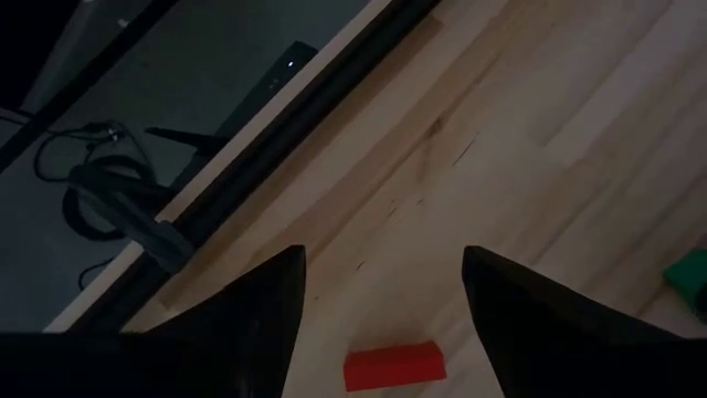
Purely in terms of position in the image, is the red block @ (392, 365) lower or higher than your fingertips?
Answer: The red block @ (392, 365) is lower in the image.
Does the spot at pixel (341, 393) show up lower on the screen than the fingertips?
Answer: Yes.
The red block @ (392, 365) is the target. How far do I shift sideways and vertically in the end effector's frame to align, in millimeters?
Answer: Move the gripper 12 mm to the right and 111 mm down.
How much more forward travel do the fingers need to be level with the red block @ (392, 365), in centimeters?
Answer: Something like 7.2 cm.
